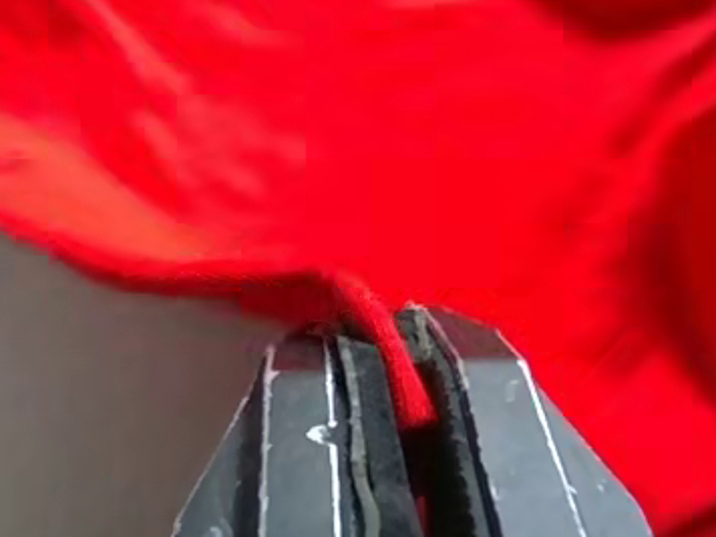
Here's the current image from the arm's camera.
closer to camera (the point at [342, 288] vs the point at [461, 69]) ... The point at [342, 288].
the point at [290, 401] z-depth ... 7.1 centimeters.
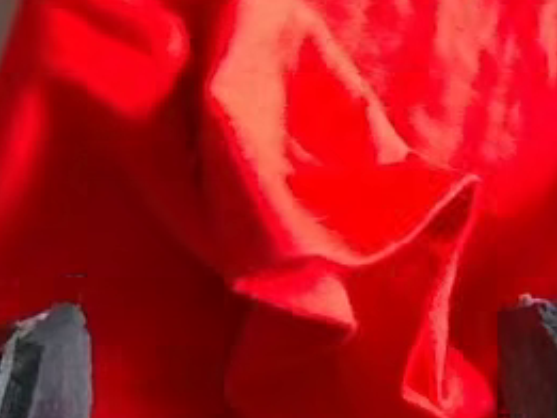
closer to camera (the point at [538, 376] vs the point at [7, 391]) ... The point at [7, 391].
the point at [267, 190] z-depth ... 10.6 centimeters.
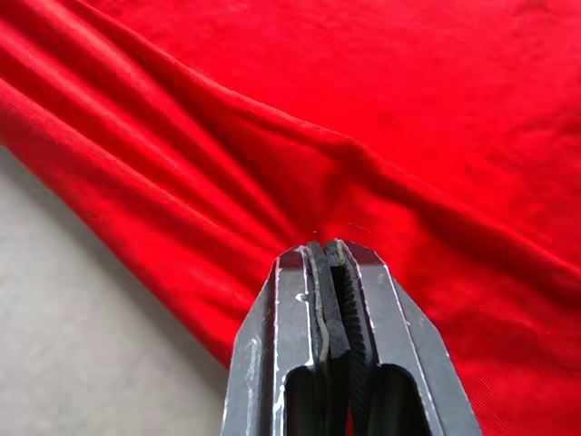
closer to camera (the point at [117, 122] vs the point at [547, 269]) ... The point at [547, 269].
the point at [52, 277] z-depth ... 11.2 centimeters.
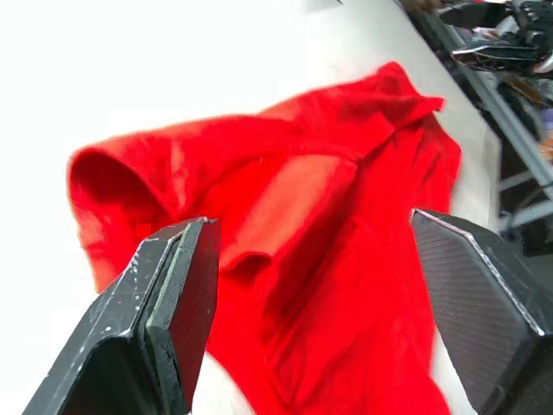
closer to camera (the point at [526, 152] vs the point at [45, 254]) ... The point at [45, 254].
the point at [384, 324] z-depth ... 22.0 centimeters.
